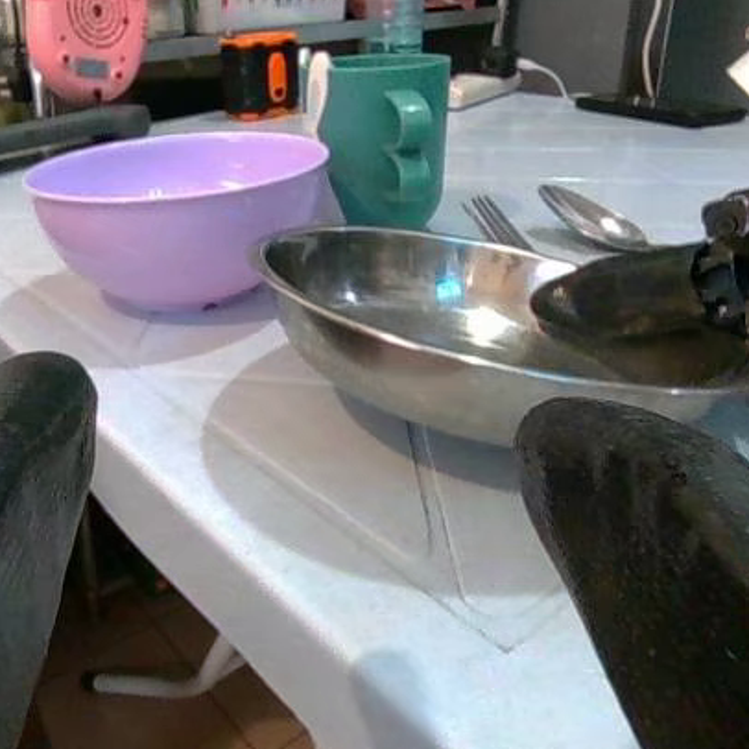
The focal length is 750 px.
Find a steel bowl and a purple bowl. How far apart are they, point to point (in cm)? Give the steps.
Steel bowl: at (416, 321), depth ≈ 30.6 cm
Purple bowl: at (157, 216), depth ≈ 30.3 cm
Difference across the image ≈ 11.3 cm
Depth difference = 30.6 - 30.3 = 0.3 cm
Distance = √(difference across the image² + depth difference²) = √(11.3² + 0.3²) = 11.3 cm
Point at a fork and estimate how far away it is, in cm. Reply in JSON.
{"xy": [486, 214], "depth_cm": 43.9}
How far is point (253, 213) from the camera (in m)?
0.314
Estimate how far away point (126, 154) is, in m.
0.415
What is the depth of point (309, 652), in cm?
18.5
